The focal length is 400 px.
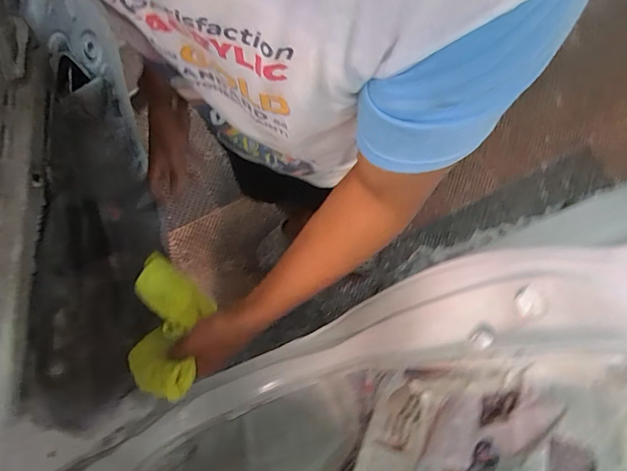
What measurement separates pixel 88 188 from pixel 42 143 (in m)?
0.16

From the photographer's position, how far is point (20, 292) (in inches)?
19.67

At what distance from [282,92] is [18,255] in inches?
16.61

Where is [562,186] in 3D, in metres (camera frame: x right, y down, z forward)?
(0.942, -0.187, 1.513)

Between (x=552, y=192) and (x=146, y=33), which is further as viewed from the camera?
(x=552, y=192)

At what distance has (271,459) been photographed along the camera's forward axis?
0.95 meters

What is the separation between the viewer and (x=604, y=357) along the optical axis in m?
0.52

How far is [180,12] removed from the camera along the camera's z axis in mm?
251

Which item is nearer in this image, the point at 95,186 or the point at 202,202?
the point at 95,186

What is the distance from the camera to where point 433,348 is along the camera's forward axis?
782 millimetres

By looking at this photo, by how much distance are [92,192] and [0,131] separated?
0.751ft

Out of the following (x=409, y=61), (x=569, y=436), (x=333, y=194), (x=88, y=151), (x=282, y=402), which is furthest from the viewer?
(x=282, y=402)

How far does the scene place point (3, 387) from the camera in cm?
47.4

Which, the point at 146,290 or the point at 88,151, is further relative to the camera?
the point at 88,151

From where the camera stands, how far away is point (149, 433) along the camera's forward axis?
100.7 centimetres

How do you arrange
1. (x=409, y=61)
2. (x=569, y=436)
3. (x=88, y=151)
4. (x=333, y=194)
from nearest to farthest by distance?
1. (x=409, y=61)
2. (x=333, y=194)
3. (x=569, y=436)
4. (x=88, y=151)

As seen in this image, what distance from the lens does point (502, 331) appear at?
691 millimetres

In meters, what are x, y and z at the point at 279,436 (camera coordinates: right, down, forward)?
(-0.084, 0.500, 0.996)

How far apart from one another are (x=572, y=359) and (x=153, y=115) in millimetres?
703

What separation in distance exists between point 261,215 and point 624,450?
3.916 ft

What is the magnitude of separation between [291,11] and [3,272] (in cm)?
46.9

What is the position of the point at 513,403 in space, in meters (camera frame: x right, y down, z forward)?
(0.279, 0.234, 0.558)

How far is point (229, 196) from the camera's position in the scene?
60.03 inches
